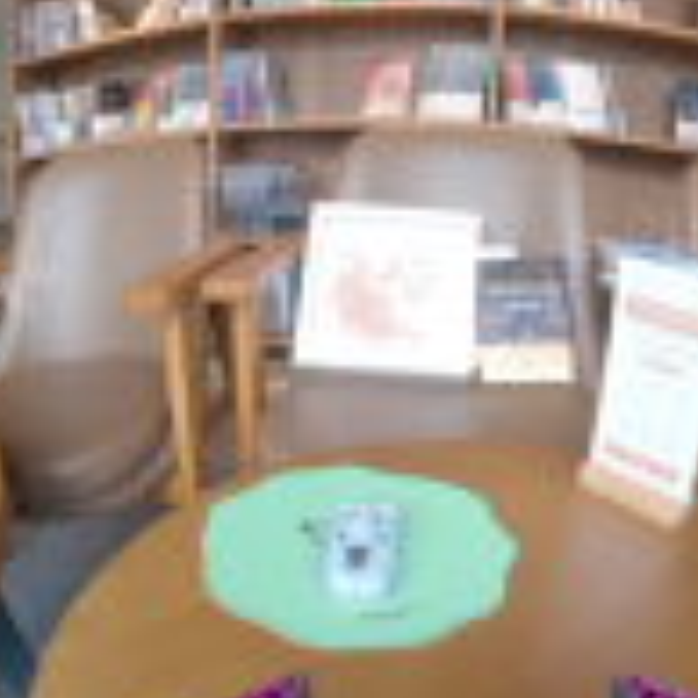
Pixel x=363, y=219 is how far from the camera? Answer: 109.4 centimeters
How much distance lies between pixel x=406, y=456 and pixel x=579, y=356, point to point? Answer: 50.7 centimeters
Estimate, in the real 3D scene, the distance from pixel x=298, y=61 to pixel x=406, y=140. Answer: 120.5 centimeters
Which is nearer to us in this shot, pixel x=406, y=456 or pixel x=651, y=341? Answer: pixel x=651, y=341
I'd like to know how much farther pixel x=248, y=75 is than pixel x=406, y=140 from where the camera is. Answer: 77.4 centimeters
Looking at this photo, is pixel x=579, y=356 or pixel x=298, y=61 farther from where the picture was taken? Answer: pixel x=298, y=61
